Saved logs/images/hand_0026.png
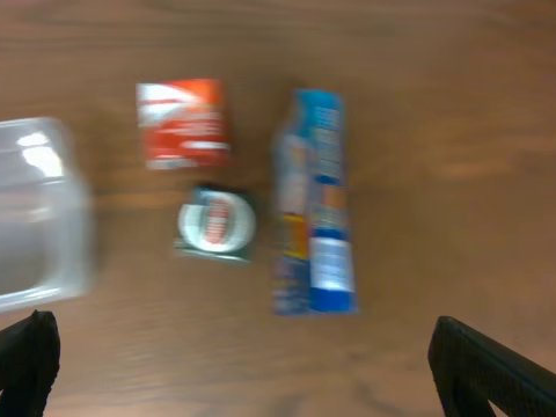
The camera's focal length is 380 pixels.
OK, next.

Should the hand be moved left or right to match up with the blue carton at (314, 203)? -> Right
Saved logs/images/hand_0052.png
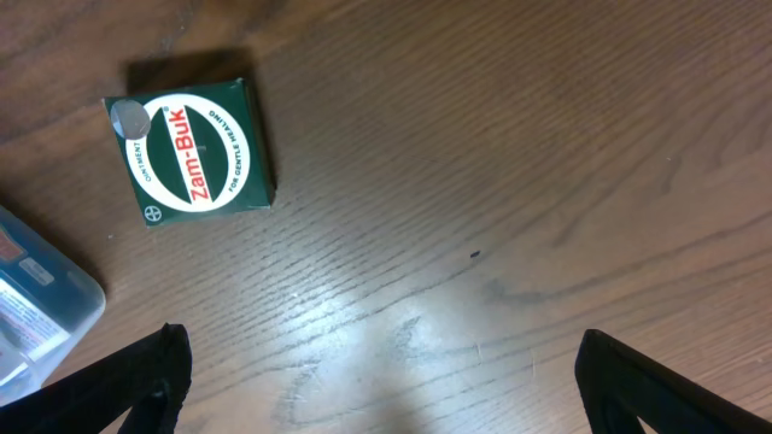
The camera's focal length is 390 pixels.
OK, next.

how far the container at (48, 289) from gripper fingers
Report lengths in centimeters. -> 20.4 cm
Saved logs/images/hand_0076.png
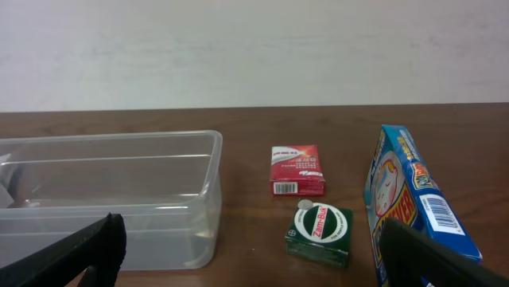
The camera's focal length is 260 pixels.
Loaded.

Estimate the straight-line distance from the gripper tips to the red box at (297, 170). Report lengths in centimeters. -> 25.5 cm
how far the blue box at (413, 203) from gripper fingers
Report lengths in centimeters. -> 16.4 cm
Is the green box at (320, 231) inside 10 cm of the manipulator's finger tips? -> No
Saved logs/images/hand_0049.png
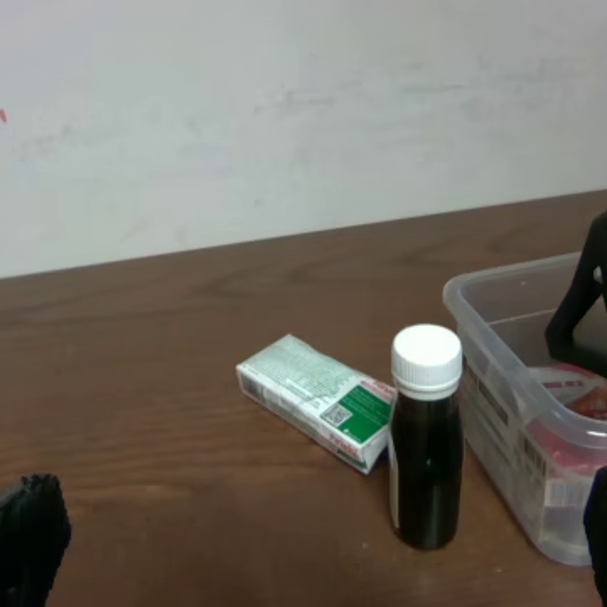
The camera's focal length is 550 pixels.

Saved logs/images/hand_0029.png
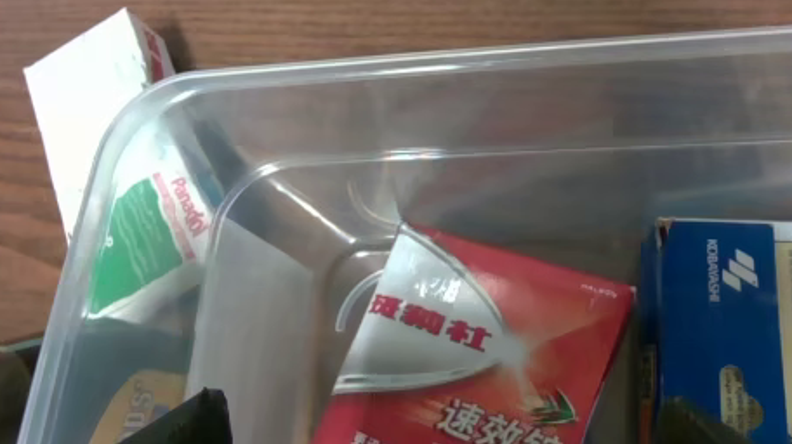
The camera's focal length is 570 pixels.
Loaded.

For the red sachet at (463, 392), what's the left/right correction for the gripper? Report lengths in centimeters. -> 0.5 cm right
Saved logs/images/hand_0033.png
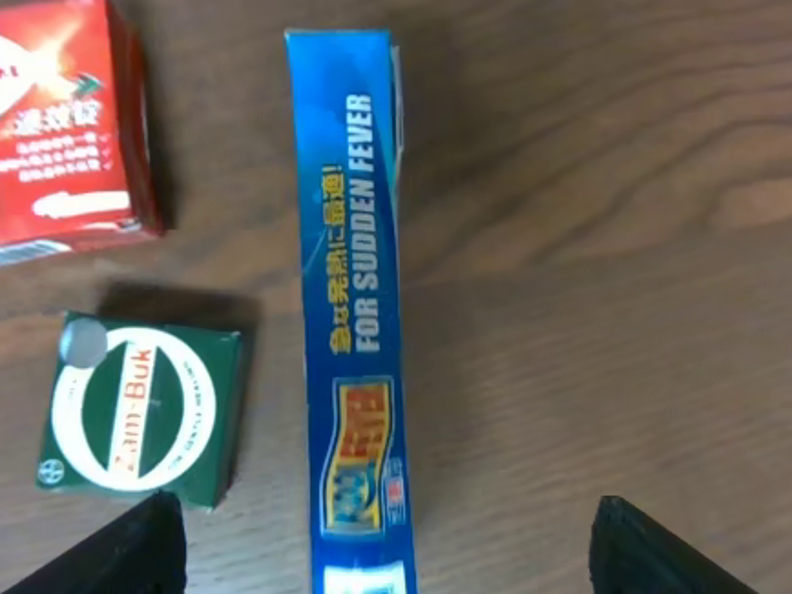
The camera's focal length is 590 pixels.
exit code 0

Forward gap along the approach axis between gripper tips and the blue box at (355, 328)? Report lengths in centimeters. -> 4.5 cm
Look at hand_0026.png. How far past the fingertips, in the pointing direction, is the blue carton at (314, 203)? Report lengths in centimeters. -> 17.3 cm
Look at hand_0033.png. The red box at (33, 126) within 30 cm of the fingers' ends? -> Yes
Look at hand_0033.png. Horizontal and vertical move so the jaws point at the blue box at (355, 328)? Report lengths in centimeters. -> 0.7 cm left, 1.7 cm up
